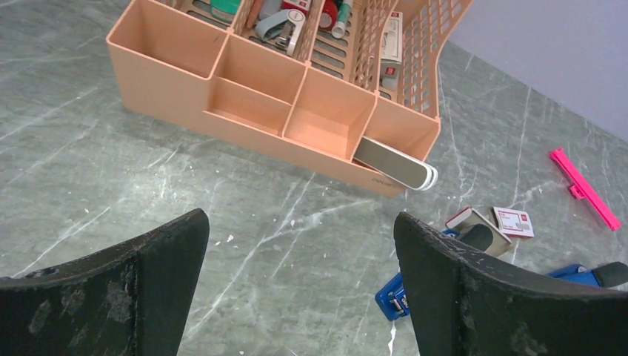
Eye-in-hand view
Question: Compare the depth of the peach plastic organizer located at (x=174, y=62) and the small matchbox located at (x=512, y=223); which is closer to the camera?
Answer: peach plastic organizer

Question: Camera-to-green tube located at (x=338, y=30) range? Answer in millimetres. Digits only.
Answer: 466

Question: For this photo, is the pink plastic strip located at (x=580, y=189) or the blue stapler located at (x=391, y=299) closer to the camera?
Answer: blue stapler

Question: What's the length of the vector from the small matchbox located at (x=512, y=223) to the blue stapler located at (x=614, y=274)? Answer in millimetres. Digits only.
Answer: 133

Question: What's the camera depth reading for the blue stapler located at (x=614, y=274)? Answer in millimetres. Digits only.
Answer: 418

